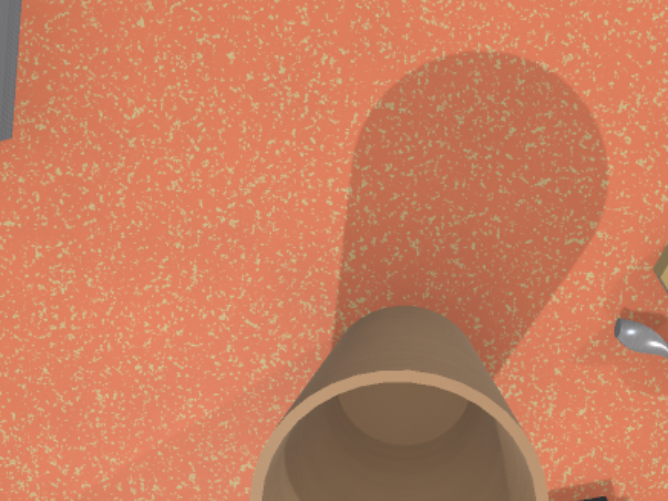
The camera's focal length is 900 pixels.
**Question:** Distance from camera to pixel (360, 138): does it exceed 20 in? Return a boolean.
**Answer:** False

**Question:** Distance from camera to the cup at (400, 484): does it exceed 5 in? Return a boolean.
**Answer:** True

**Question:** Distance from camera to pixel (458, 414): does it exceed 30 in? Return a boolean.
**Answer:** False

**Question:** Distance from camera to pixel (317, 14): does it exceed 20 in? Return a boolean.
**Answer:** False

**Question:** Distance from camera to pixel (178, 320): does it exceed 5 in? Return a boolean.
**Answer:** True

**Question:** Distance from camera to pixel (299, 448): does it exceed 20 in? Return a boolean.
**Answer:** False

